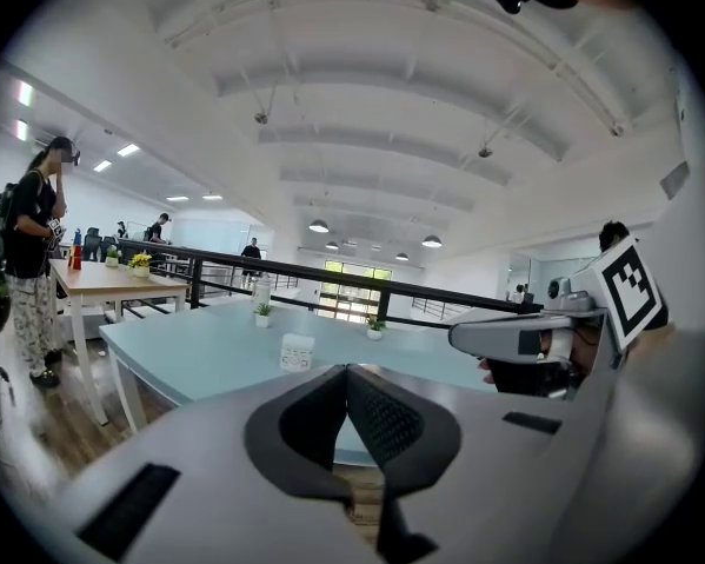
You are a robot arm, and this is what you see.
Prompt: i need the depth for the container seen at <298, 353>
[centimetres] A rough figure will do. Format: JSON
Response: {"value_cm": 37}

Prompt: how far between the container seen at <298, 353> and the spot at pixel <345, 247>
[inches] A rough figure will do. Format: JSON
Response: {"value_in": 277}

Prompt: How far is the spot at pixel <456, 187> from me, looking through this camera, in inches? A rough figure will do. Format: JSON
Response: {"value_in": 157}

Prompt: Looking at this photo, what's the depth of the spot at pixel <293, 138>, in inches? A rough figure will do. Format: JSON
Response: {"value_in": 118}

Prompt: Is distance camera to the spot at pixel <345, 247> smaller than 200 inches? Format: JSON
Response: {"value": false}

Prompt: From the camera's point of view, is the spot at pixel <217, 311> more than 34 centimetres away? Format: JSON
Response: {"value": true}

